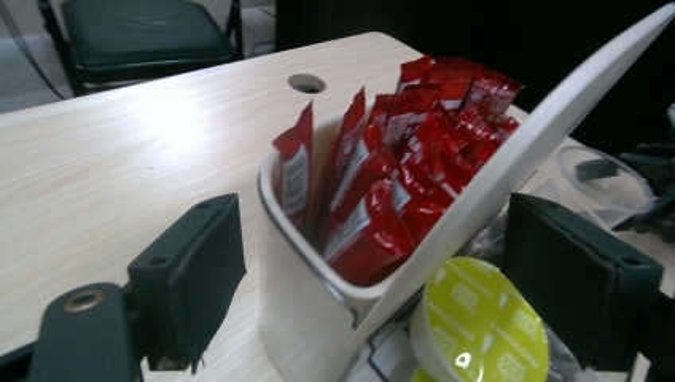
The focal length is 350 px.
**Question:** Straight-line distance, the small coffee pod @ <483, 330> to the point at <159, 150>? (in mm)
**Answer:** 303

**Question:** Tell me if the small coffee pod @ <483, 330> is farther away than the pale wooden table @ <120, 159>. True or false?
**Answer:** false

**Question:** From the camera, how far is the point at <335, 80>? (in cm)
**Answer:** 46.8

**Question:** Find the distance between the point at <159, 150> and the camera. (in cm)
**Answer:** 31.8

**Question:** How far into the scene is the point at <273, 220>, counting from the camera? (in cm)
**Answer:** 12.2

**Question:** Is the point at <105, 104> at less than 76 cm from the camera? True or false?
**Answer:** true

